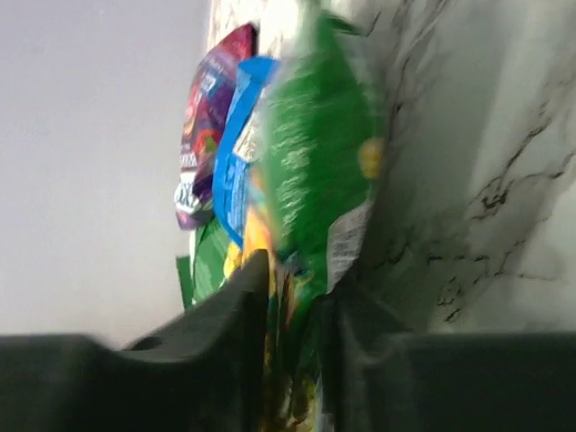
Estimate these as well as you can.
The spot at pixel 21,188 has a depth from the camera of 20.2 in.
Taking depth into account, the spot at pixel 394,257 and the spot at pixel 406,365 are 5.5 in apart.
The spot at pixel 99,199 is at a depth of 21.8 in.
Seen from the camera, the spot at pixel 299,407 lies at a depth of 4.6 in.
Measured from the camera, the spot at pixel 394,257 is 6.6 in away.
